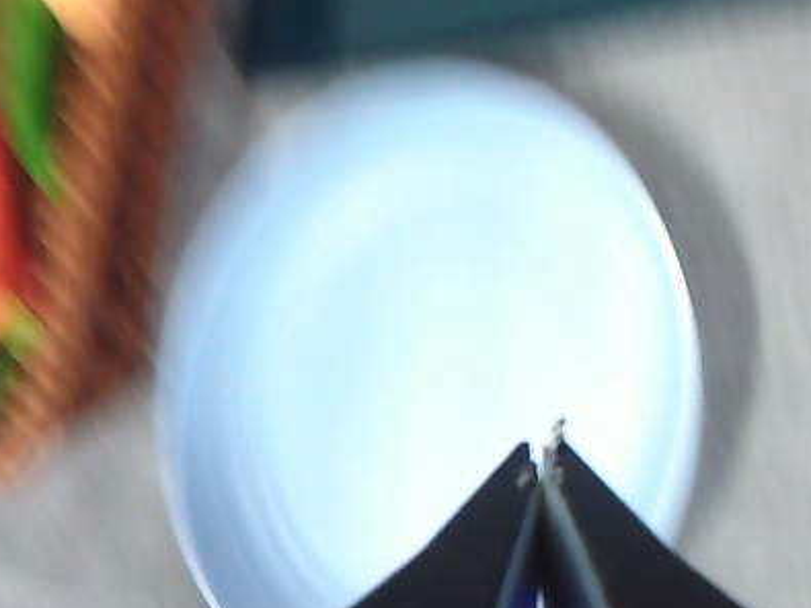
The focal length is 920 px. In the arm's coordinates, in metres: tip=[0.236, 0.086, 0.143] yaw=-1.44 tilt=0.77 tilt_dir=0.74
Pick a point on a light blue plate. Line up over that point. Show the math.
Light blue plate: pixel (432, 274)
Spot straight below the gripper: (803, 512)
Offset right in the picture ≈ -0.118 m
Offset up in the picture ≈ 0.077 m
Picture right, in the arm's axes = (cos(yaw), sin(yaw)) = (cos(-1.44), sin(-1.44)) = (0.130, -0.991)
Picture up, in the arm's axes = (-sin(yaw), cos(yaw)) = (0.991, 0.130)
Move = offset right * picture right + offset up * picture up = -0.118 * (0.130, -0.991) + 0.077 * (0.991, 0.130) = (0.061, 0.127) m
New position = tip + move = (0.236, 0.086) + (0.061, 0.127) = (0.297, 0.213) m
Distance to move = sqrt(0.061^2 + 0.127^2) = 0.141 m
Lined up before the move (within 0.02 m)? 0.141 >= 0.02, so no
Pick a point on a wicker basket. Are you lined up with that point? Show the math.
Wicker basket: pixel (122, 89)
Spot straight below the gripper: (803, 512)
Offset right in the picture ≈ -0.228 m
Offset up in the picture ≈ 0.150 m
Picture right, in the arm's axes = (cos(yaw), sin(yaw)) = (cos(-1.44), sin(-1.44)) = (0.130, -0.991)
Picture up, in the arm's axes = (-sin(yaw), cos(yaw)) = (0.991, 0.130)
Move = offset right * picture right + offset up * picture up = -0.228 * (0.130, -0.991) + 0.150 * (0.991, 0.130) = (0.119, 0.245) m
New position = tip + move = (0.236, 0.086) + (0.119, 0.245) = (0.355, 0.331) m
Distance to move = sqrt(0.119^2 + 0.245^2) = 0.272 m
Lined up (within 0.02 m)? 0.272 >= 0.02, so no
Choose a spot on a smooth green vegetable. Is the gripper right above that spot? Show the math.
Smooth green vegetable: pixel (25, 31)
Spot straight below the gripper: (803, 512)
Offset right in the picture ≈ -0.299 m
Offset up in the picture ≈ 0.192 m
Picture right, in the arm's axes = (cos(yaw), sin(yaw)) = (cos(-1.44), sin(-1.44)) = (0.130, -0.991)
Picture up, in the arm's axes = (-sin(yaw), cos(yaw)) = (0.991, 0.130)
Move = offset right * picture right + offset up * picture up = -0.299 * (0.130, -0.991) + 0.192 * (0.991, 0.130) = (0.151, 0.321) m
New position = tip + move = (0.236, 0.086) + (0.151, 0.321) = (0.387, 0.407) m
Distance to move = sqrt(0.151^2 + 0.321^2) = 0.355 m
Lined up (within 0.02 m)? 0.355 >= 0.02, so no
